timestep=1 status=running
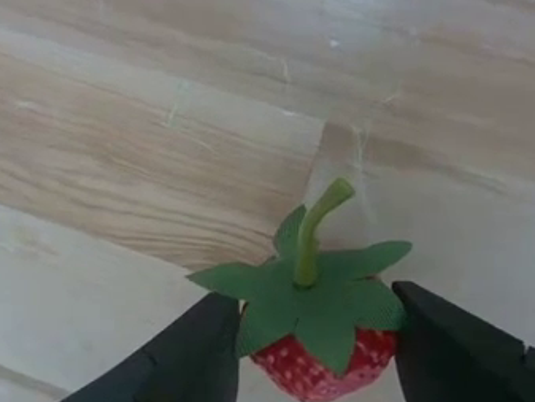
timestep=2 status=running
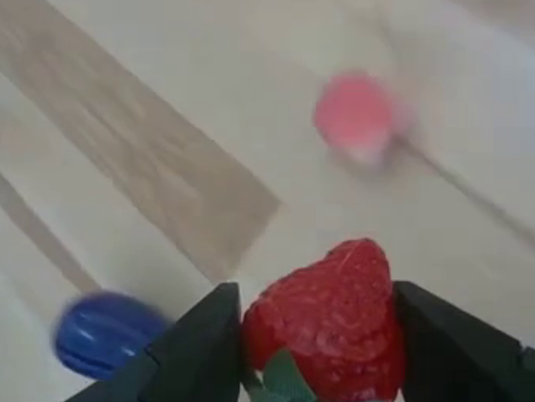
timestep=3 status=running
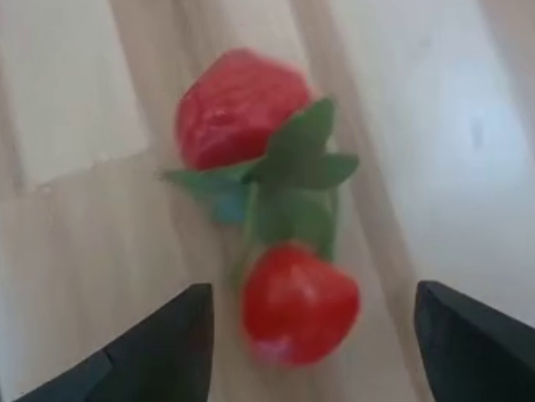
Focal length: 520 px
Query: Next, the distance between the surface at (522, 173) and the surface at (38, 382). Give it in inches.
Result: Looks like 5.0 inches.
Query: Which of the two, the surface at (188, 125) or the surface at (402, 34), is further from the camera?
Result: The surface at (402, 34) is farther.
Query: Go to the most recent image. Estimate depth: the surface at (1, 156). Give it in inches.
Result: Maybe 5.2 inches.
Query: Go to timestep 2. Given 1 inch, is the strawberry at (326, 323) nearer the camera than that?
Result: No.
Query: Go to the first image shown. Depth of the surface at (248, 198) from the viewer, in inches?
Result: 4.8 inches.
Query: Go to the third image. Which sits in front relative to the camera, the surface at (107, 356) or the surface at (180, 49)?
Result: Closer: the surface at (107, 356)
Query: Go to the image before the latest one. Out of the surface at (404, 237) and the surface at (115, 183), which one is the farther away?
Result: The surface at (115, 183), by depth.
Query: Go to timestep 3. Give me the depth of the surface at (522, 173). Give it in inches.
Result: Roughly 4.8 inches.
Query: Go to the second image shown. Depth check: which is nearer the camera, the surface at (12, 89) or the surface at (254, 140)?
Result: Closer: the surface at (254, 140)
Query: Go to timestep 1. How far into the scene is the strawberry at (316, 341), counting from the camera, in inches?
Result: I'd estimate 3.6 inches.
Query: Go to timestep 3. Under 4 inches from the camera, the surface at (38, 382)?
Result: No.
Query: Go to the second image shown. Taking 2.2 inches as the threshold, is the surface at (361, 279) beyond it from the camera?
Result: Yes.
